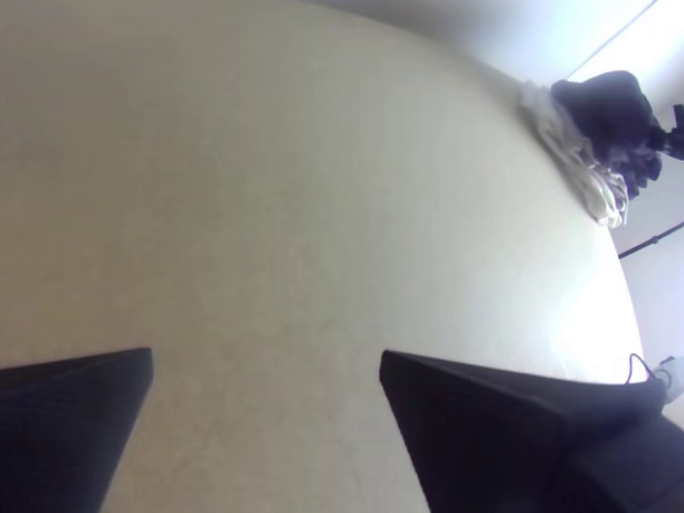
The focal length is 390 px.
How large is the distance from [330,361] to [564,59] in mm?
1134

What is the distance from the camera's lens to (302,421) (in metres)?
0.240

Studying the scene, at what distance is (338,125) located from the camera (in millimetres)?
363

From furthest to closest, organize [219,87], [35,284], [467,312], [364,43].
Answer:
[364,43] → [467,312] → [219,87] → [35,284]

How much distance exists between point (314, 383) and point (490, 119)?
501mm

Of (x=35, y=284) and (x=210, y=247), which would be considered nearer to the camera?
(x=35, y=284)

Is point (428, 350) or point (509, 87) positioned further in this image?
point (509, 87)

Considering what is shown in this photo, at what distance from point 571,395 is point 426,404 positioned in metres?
0.038

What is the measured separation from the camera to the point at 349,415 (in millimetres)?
259

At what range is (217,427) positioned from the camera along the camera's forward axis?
21.0 cm

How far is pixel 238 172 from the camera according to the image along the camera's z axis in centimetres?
28.4

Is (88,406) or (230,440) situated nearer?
(88,406)

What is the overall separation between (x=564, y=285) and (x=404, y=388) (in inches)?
20.06

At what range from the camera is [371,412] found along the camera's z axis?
10.58 inches

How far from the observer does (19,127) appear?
20.1 centimetres

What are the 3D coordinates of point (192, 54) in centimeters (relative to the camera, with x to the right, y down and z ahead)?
(-13.3, -19.4, 30.9)

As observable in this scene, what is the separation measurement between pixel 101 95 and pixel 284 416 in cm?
28.3

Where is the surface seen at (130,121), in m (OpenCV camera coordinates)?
(-0.159, -0.108, 0.253)

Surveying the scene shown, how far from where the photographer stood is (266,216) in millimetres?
283

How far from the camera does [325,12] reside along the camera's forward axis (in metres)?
0.453

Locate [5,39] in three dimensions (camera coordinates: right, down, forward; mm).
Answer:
(-299, -212, 211)

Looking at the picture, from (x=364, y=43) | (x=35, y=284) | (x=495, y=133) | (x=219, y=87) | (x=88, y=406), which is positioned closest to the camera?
(x=88, y=406)

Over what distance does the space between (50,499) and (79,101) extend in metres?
0.297
